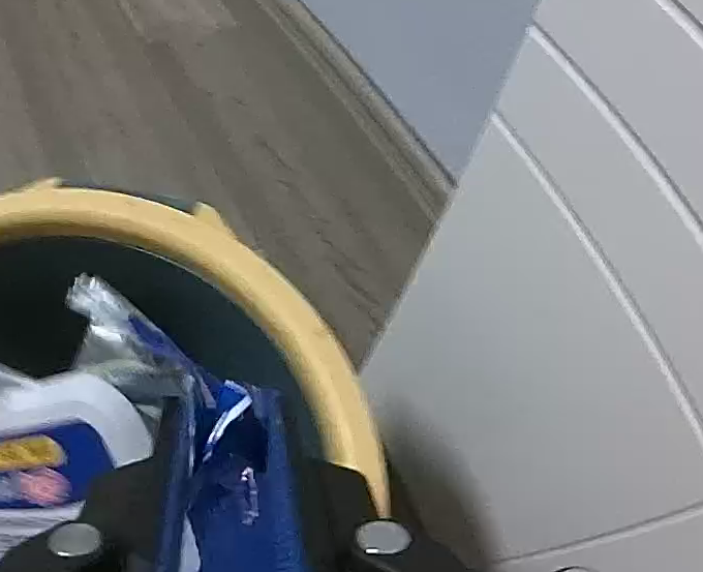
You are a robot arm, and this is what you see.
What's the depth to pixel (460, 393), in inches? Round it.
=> 13 in
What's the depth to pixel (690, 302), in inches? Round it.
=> 7 in
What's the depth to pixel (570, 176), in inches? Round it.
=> 8 in
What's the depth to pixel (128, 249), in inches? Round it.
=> 10 in
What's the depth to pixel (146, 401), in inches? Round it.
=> 5 in
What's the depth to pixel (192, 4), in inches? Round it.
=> 28 in
